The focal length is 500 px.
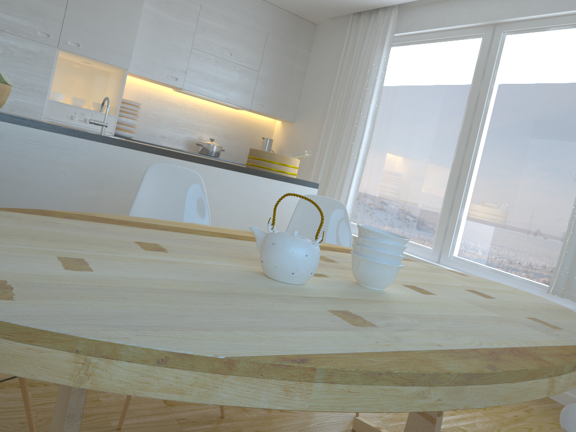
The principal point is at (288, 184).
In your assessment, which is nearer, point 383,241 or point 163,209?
point 383,241

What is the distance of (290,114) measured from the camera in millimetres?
5717

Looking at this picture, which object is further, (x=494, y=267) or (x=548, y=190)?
(x=494, y=267)

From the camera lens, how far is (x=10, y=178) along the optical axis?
2466mm

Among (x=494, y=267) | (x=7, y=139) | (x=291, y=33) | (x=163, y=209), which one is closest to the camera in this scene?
(x=163, y=209)

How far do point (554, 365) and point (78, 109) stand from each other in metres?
4.15

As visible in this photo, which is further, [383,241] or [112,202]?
[112,202]

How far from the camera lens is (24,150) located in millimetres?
2480

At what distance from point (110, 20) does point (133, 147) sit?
206 centimetres

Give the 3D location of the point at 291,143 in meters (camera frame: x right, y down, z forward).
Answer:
(0.04, -0.48, 5.74)

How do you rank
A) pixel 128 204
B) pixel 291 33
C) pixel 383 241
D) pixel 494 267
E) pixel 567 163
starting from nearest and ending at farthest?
pixel 383 241
pixel 128 204
pixel 567 163
pixel 494 267
pixel 291 33

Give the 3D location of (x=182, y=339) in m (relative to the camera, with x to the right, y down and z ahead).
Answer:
(-0.15, 0.22, 0.69)

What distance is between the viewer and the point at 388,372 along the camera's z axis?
2.49 ft

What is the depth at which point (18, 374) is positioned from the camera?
0.63 m

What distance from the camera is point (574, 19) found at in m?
3.37

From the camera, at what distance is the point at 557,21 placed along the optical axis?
11.4ft

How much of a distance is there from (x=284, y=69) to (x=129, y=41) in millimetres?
1798

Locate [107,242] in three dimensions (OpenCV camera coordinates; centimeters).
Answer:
(-43, 14, 119)

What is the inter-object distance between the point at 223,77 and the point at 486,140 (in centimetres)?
271

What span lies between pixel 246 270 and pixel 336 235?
141 centimetres

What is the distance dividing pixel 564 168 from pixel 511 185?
380mm

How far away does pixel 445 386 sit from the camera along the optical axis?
32.1 inches

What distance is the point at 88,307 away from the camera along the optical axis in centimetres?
73
